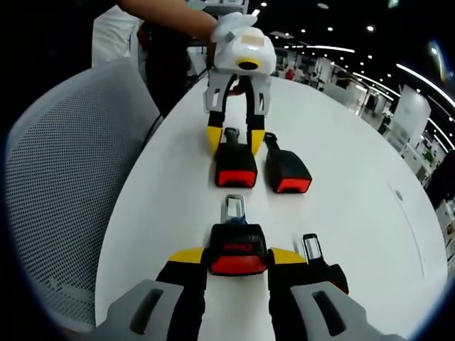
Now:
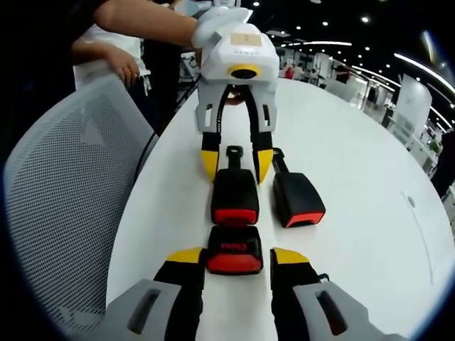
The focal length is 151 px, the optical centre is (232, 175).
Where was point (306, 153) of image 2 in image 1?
[298, 140]
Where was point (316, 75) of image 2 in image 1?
[316, 79]
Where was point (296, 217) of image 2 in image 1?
[286, 180]
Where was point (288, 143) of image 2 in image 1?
[281, 131]
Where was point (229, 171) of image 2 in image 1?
[228, 144]
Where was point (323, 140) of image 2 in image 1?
[314, 132]
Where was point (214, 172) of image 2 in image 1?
[217, 144]
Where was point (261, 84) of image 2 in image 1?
[260, 76]
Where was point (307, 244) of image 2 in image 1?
[296, 210]
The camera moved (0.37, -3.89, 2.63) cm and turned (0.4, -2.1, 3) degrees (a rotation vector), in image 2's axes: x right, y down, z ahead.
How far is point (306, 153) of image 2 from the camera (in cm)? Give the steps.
Same point in image 1: (298, 140)
Lens distortion: too large to triangulate
Depth by eye ~ 27.5 cm
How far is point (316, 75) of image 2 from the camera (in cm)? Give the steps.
Same point in image 1: (316, 79)
Lens distortion: too large to triangulate
Depth by eye ~ 360.8 cm
